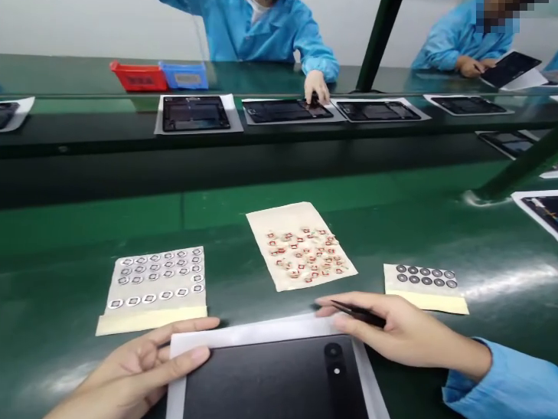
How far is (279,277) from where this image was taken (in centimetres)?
34.2

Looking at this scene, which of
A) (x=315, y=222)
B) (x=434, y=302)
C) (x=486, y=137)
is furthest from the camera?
(x=486, y=137)

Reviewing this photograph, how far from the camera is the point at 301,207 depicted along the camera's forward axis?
445mm

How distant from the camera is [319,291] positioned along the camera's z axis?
0.326m

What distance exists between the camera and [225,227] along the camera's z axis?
0.418m

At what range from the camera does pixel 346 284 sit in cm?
33.1

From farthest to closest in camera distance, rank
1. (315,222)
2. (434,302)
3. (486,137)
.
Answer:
(486,137)
(315,222)
(434,302)

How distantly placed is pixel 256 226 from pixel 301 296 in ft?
0.536

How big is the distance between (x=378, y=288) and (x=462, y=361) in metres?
0.140

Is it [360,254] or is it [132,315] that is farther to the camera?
[360,254]

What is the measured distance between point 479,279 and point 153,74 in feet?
3.374

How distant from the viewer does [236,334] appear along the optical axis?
0.820ft

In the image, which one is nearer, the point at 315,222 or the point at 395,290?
the point at 395,290

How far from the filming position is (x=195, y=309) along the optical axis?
0.311 meters

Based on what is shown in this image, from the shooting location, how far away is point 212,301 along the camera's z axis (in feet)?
1.064

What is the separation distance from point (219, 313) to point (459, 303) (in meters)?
0.325

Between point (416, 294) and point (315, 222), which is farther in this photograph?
point (315, 222)

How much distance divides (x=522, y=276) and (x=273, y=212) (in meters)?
0.425

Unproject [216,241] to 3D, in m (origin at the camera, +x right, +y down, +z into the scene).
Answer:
(-0.095, 0.067, 0.394)

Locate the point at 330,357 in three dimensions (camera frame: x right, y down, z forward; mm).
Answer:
(48, 183, 212)

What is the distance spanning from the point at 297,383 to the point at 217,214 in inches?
12.86

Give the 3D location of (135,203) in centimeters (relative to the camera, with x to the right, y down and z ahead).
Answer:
(-25.0, -1.3, 47.2)

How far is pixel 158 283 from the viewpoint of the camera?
34.6 cm
